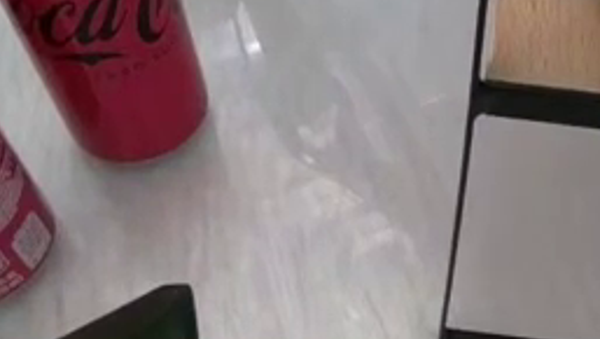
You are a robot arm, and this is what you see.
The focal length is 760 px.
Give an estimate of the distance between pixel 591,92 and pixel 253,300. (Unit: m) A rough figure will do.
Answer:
0.18 m.
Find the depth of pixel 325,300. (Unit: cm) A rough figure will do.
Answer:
31 cm.
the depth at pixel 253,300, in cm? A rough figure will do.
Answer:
31 cm.
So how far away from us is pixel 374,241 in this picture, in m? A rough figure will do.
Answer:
0.32 m.
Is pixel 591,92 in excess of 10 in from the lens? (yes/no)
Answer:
No.
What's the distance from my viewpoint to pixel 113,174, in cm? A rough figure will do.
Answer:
36 cm.
